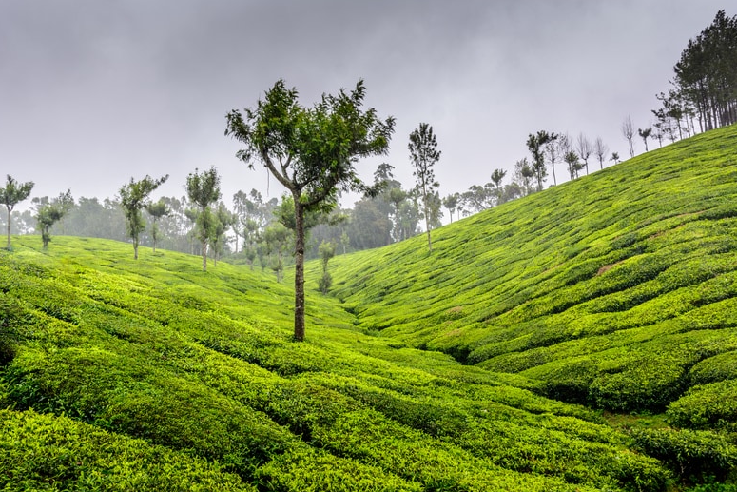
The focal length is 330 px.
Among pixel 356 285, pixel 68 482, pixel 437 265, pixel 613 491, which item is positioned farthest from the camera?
pixel 356 285

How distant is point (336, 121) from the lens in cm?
2131

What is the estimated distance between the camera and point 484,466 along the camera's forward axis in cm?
976

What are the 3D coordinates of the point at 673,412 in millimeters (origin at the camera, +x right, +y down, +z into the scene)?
(11551, 6295, 12236)

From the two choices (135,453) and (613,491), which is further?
(613,491)

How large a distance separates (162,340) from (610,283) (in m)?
28.3

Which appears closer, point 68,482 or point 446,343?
point 68,482

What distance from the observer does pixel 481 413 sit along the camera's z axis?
1353cm

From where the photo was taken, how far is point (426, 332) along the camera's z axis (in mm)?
31041

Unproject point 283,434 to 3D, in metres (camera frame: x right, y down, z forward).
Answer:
(-2.49, 5.58, 9.75)

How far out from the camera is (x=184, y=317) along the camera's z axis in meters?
18.6

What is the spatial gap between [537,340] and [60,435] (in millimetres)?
23428

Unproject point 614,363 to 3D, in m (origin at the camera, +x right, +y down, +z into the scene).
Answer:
(12.09, 5.74, 15.93)

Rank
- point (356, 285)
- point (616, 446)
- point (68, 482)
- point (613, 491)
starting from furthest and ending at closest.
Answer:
1. point (356, 285)
2. point (616, 446)
3. point (613, 491)
4. point (68, 482)

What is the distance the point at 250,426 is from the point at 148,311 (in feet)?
39.6

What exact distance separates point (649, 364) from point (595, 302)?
8688 millimetres

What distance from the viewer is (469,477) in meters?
9.00

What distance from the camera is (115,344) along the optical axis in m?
12.3

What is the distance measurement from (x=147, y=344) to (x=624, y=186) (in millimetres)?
58848

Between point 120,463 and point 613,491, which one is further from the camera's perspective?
point 613,491

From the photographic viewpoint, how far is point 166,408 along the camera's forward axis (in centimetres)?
909

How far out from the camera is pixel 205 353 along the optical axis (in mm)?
14510

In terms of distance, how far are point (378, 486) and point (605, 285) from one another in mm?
23613
